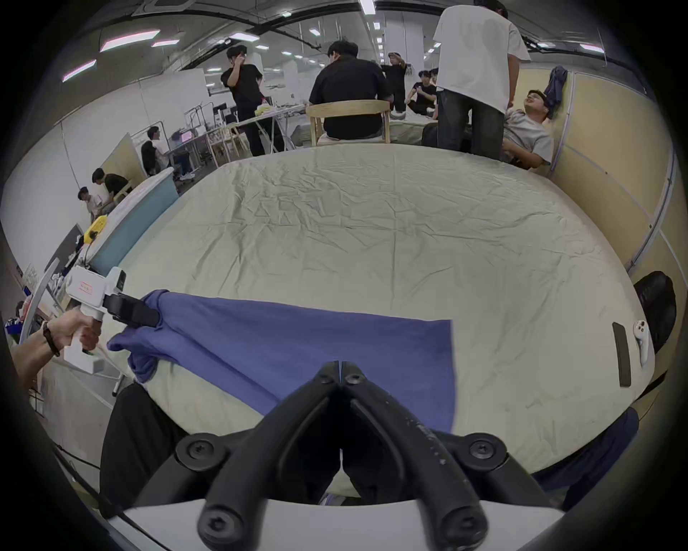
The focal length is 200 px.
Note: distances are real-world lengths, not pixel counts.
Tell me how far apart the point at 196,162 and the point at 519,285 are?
5231mm

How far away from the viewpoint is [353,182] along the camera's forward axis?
56.4cm

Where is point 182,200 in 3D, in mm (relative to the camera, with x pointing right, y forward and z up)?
(-771, 725, 361)

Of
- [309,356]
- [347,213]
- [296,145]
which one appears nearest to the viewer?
[309,356]

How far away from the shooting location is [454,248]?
35.3cm

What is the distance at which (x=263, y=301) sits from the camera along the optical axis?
31.2 centimetres

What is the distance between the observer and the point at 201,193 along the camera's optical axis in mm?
719

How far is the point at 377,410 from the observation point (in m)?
0.06

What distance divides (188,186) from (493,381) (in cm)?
411.4

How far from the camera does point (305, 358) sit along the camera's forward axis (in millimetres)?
230

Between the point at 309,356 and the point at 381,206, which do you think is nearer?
the point at 309,356

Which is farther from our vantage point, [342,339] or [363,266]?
[363,266]

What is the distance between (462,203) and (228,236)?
24.01 inches

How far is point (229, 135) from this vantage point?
9.903 ft

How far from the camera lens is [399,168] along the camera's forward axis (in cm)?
62.6

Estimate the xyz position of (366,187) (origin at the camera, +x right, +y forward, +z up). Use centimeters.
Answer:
(6.1, 53.7, 25.0)

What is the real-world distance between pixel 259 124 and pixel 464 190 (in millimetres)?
1853

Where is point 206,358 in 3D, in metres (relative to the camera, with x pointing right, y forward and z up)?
(-0.188, 0.223, -0.113)

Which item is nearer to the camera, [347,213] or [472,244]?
[472,244]

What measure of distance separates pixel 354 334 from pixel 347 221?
26.5cm

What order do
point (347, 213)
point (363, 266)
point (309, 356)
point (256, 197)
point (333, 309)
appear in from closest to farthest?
point (309, 356), point (333, 309), point (363, 266), point (347, 213), point (256, 197)

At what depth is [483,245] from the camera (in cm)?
35.2

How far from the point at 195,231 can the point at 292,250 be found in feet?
1.23
